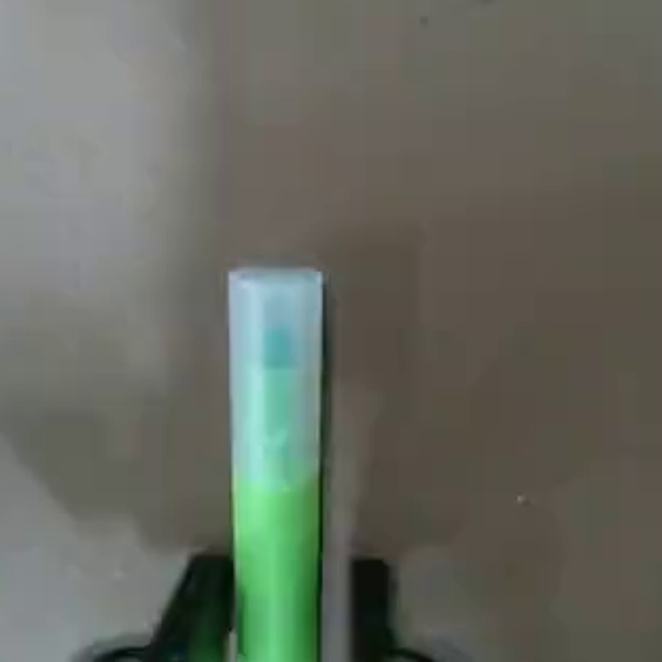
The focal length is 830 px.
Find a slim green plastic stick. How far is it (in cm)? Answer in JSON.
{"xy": [279, 641], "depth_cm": 13.8}
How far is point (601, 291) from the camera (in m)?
0.139
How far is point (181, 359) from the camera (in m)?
0.138
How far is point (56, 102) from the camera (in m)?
0.125
